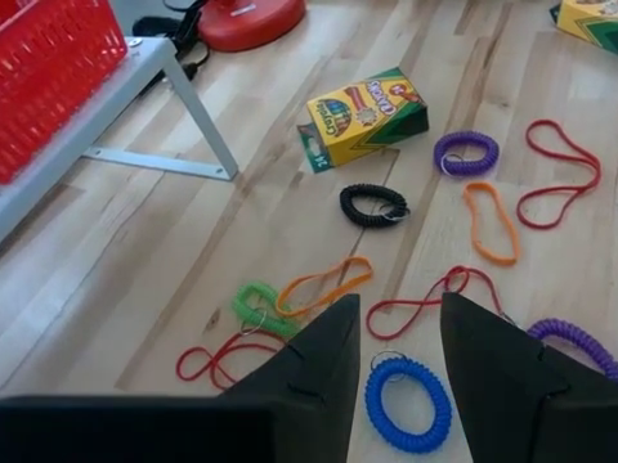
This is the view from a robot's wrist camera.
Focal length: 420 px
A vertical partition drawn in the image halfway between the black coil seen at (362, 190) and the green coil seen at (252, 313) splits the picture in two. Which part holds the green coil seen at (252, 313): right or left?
Left.
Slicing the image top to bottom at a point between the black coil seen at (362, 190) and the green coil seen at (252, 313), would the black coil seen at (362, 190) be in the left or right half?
Right.
